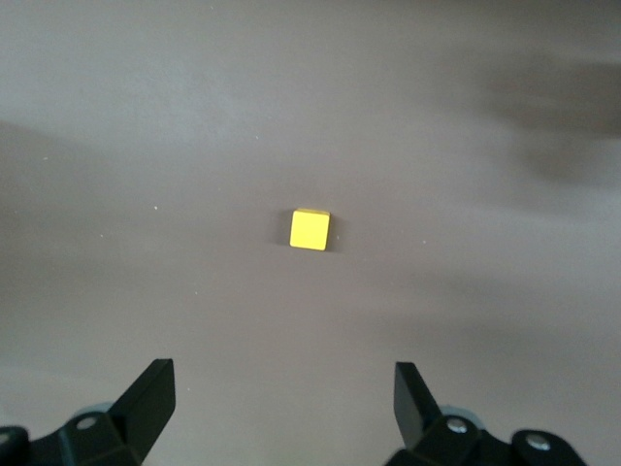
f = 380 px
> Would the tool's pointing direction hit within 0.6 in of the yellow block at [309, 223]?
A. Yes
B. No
B
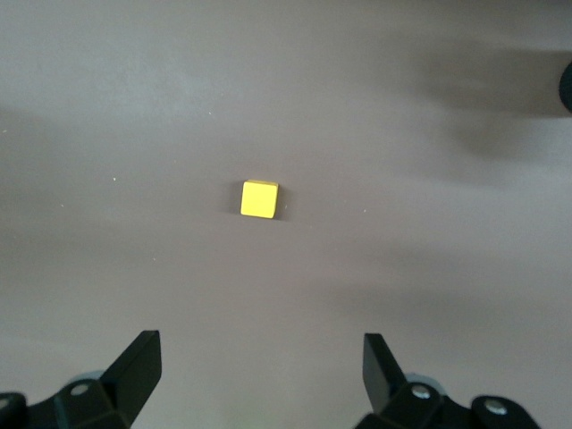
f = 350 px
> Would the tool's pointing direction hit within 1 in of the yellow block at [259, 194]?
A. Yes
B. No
B
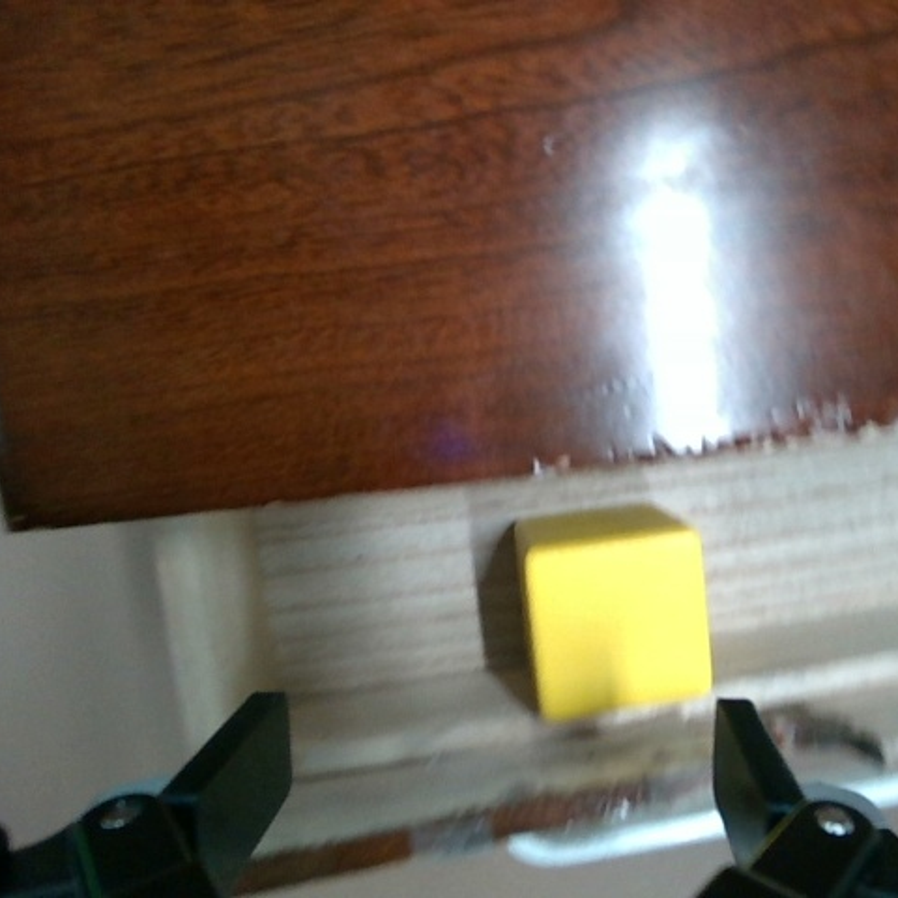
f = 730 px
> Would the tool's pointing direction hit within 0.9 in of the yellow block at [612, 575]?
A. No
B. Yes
A
